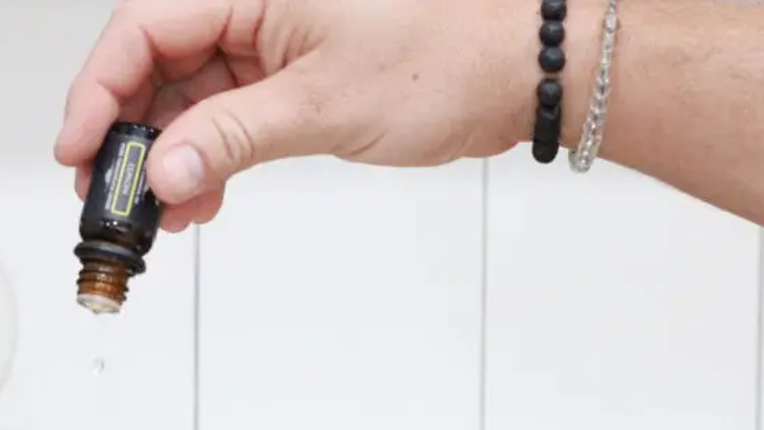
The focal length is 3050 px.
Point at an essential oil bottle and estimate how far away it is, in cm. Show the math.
Location: (117, 219)
Edges: (100, 312), (133, 123)
Size in pixels = √((133 − 100)² + (312 − 123)²) = 192 px
Actual size ≈ 6.6 cm
Depth = focal length × actual size / size in pixels = 3050 × 6.6 / 192 = 104.8 cm
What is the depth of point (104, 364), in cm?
153.7
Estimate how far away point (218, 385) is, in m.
1.593
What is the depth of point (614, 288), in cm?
162.8
